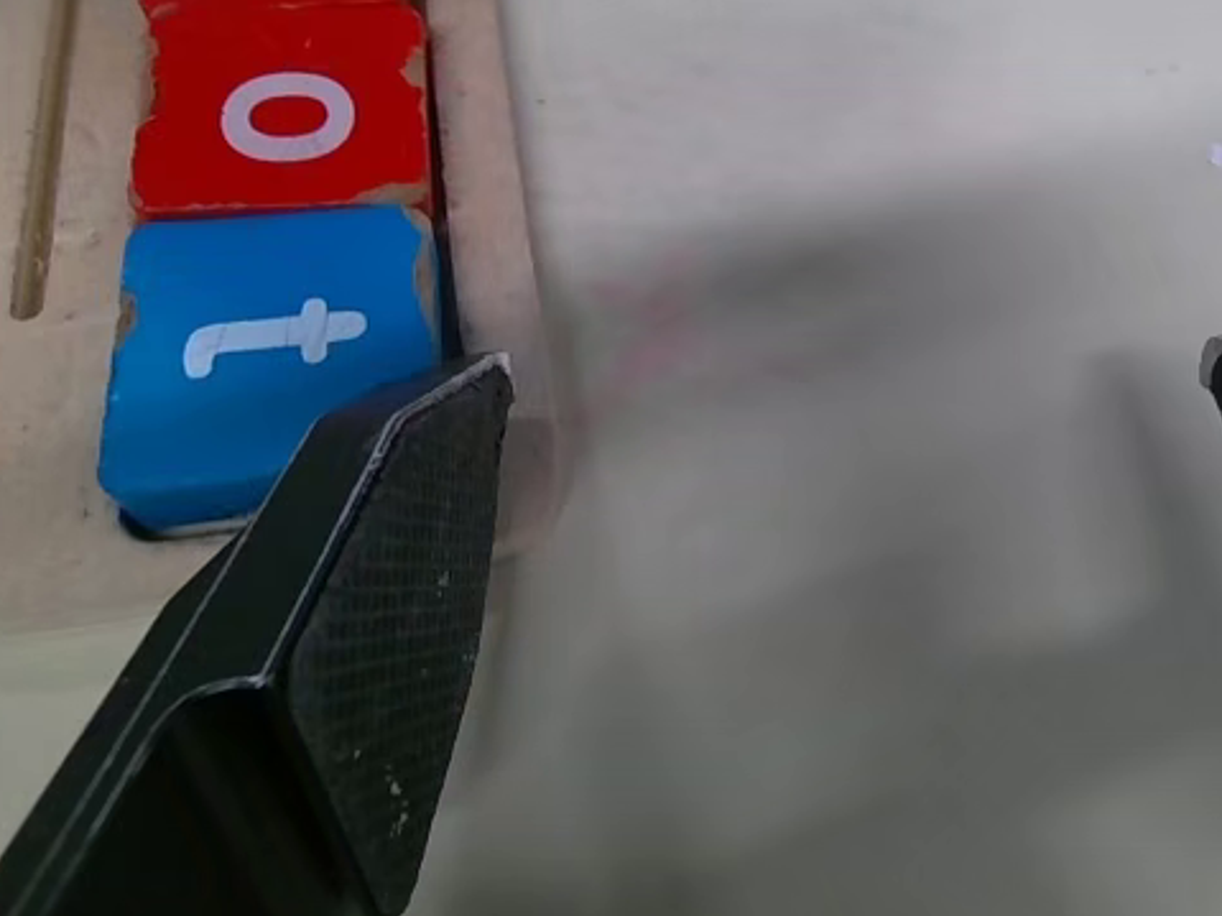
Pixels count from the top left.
Suppose the left side of the image were blacked out. Would the tile at (258,322) be hidden?
(1) no
(2) yes
(2)
Were the tile at (258,322) exchanged with an item placed at the very middle of the picture, in which direction, left or right, would the item be carried?
(1) left
(2) right
(1)
Moving the red block at (287,110) away from the photo's centre by pushing: which side is the pusher on, right or left?
(1) left
(2) right
(2)
